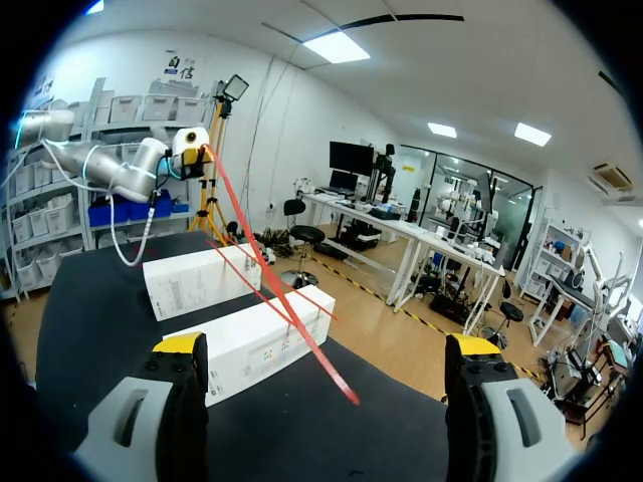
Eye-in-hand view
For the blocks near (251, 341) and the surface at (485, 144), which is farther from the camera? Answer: the surface at (485, 144)
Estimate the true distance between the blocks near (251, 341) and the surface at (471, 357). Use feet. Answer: approximately 0.8 ft
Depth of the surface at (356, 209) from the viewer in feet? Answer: approximately 6.7 ft
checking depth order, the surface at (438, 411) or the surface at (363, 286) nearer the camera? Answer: the surface at (438, 411)
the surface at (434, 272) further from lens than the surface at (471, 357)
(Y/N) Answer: Y
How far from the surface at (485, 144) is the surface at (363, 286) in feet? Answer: approximately 13.2 ft
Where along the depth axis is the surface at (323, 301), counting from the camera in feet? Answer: approximately 1.1 ft
